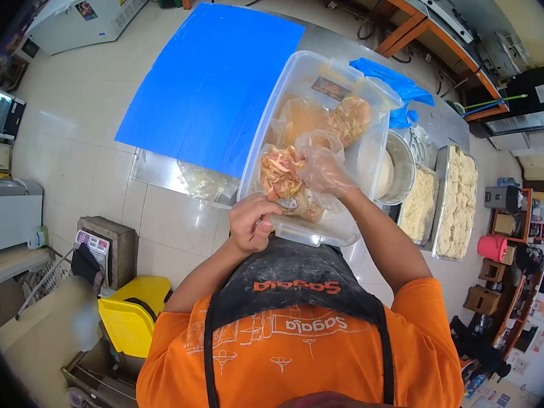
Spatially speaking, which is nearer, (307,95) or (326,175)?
(326,175)

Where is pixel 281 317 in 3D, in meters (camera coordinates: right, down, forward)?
(0.010, 0.137, 0.228)

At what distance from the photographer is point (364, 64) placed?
60.8cm

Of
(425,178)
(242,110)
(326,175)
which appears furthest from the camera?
(425,178)

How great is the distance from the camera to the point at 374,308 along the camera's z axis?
22.7 cm

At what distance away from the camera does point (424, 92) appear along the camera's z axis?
1.730ft

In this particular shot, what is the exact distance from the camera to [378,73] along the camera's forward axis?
599mm

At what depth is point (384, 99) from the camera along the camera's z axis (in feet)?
1.344

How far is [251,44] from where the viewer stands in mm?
510

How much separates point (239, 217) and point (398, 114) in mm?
724

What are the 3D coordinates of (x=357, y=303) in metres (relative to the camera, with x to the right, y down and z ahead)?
(0.110, 0.131, 0.237)

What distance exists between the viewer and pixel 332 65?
40.6 centimetres

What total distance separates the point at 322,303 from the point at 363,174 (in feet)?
1.174

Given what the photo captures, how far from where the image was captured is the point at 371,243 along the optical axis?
35.9 cm

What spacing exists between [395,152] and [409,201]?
0.190 metres

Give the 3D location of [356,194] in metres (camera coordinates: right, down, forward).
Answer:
(0.152, -0.017, 0.360)

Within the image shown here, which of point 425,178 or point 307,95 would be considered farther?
point 425,178

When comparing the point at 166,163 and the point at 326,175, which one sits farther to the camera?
the point at 166,163

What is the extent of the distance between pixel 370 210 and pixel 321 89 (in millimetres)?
371

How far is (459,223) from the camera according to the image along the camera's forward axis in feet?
2.081

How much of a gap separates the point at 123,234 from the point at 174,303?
108.1 centimetres

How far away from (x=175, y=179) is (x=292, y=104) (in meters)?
0.407

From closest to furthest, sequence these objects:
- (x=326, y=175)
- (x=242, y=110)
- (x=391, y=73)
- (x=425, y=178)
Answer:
(x=326, y=175), (x=242, y=110), (x=391, y=73), (x=425, y=178)
